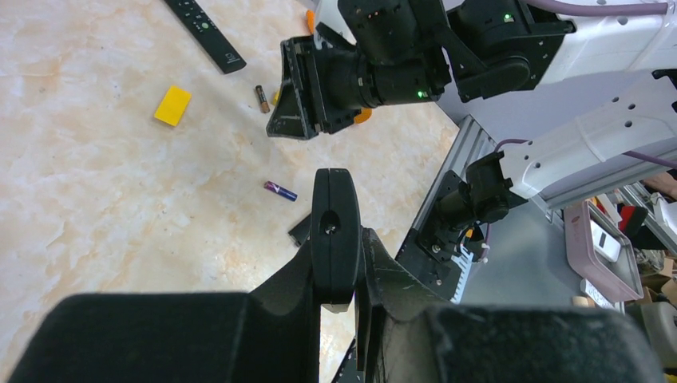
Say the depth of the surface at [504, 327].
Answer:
It's 3.4 centimeters away.
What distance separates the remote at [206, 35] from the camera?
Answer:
48.1 centimeters from the camera.
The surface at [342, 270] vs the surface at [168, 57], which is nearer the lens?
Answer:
The surface at [342, 270] is closer to the camera.
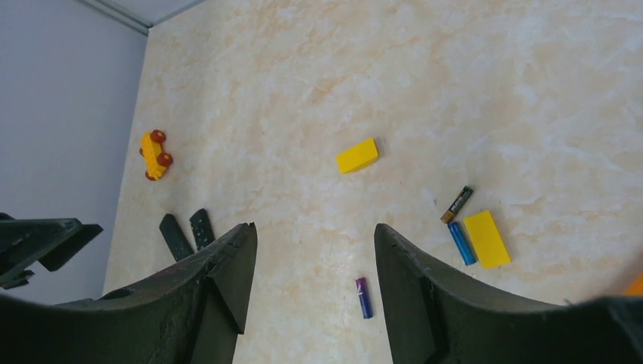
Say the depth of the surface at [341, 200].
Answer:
It's 41.1 centimeters away.
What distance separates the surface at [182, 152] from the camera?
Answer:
63.7 centimeters from the camera.
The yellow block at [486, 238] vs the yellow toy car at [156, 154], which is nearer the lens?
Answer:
The yellow block is closer to the camera.
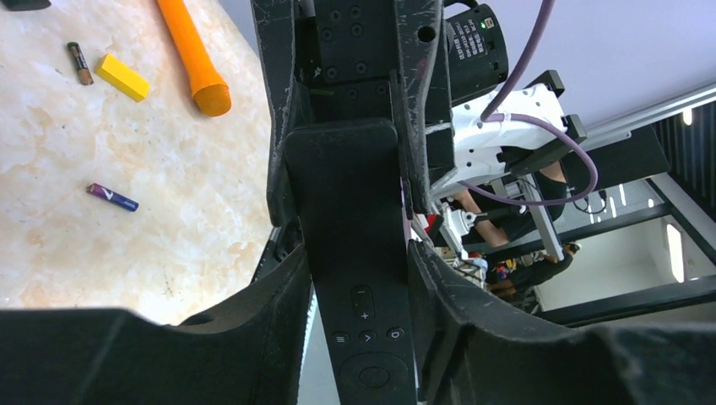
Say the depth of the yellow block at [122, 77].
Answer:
It's 39.6 centimeters away.
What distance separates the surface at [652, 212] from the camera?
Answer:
418.0 centimeters from the camera.
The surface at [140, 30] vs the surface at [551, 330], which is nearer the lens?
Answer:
The surface at [551, 330] is closer to the camera.
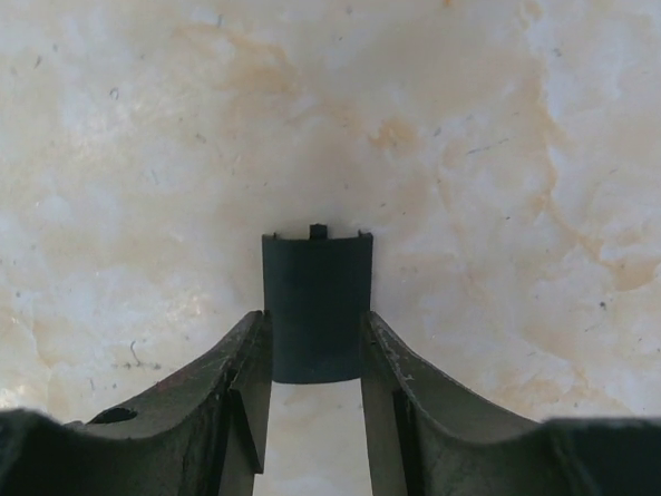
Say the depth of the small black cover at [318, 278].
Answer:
It's 16.6 centimeters away.
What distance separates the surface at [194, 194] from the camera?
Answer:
16.0 centimeters from the camera.
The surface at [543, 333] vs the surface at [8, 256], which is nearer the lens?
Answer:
The surface at [8, 256] is closer to the camera.
